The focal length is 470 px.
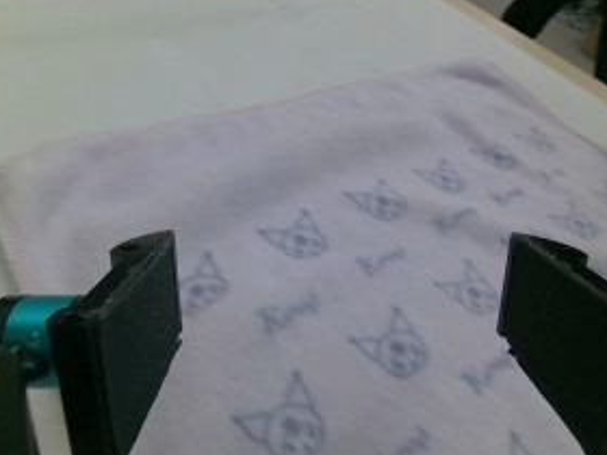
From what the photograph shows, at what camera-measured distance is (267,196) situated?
0.727 feet

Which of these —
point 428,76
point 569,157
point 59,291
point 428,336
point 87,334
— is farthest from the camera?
point 428,76

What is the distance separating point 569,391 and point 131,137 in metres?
0.207

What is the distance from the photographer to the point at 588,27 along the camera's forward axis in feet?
9.469

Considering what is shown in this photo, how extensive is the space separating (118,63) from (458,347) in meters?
0.231

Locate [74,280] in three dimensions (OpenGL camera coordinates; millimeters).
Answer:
(-82, -19, -166)

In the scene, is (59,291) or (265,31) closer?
(59,291)

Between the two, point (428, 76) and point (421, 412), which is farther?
point (428, 76)

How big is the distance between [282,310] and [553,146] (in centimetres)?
25.2

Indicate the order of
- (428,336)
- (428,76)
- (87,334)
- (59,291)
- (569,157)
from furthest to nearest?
(428,76) > (569,157) > (428,336) > (59,291) > (87,334)

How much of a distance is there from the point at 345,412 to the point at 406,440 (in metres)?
0.022

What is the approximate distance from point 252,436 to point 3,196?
13.4cm

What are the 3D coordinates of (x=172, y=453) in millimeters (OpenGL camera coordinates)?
(-39, -67, -136)

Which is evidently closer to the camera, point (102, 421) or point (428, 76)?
point (102, 421)

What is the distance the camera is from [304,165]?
0.800 feet

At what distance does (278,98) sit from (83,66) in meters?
0.109

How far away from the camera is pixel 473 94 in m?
0.353

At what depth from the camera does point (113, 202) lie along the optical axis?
0.640ft

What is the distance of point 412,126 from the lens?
0.980ft

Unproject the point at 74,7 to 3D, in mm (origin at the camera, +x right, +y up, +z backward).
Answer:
(-144, 138, -294)

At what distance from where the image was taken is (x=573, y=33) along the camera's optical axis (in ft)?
8.967

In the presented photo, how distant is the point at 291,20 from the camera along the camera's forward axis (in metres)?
0.360

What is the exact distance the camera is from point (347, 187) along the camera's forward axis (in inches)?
9.48
